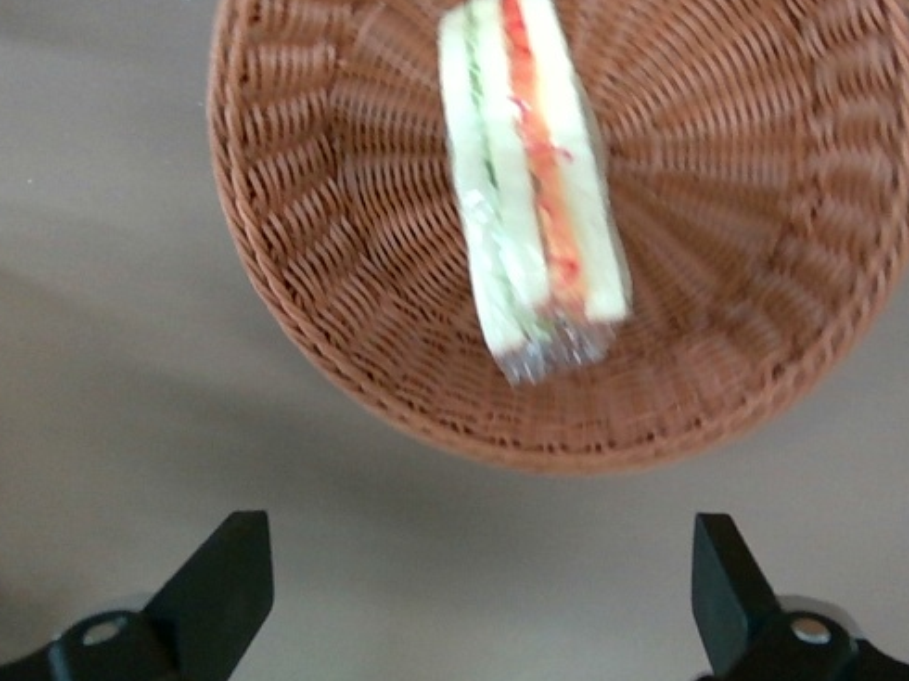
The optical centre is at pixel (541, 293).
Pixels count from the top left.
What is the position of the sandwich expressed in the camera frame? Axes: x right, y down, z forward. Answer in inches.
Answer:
(-0.1, -1.5, 9.8)
